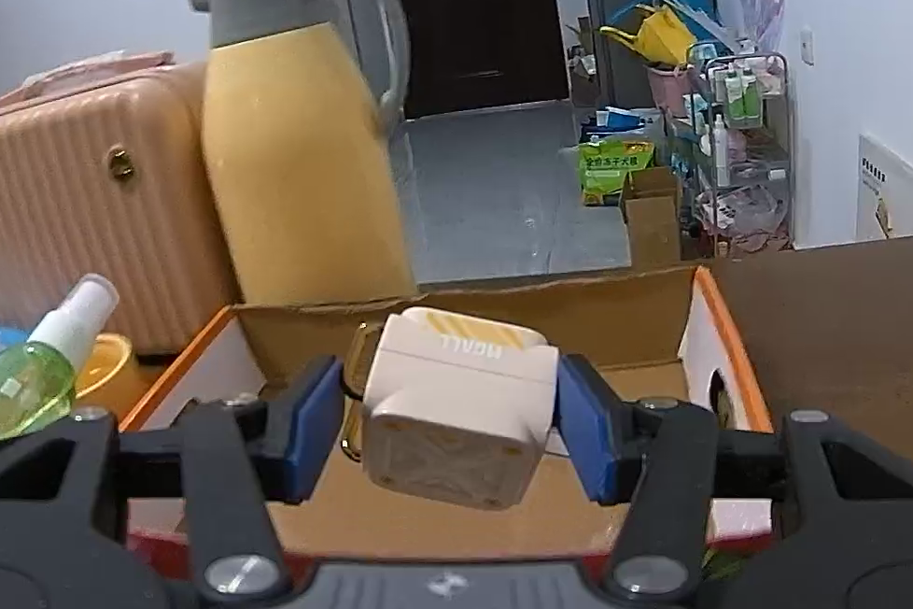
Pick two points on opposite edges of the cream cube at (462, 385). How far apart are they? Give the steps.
Real size ≈ 4.1 cm
Endpoints: (440, 501), (476, 318)
Apparent size = √((476 − 440)² + (501 − 318)²) = 187 px
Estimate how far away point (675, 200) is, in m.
2.086
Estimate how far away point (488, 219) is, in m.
2.977
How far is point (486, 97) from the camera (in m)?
4.747
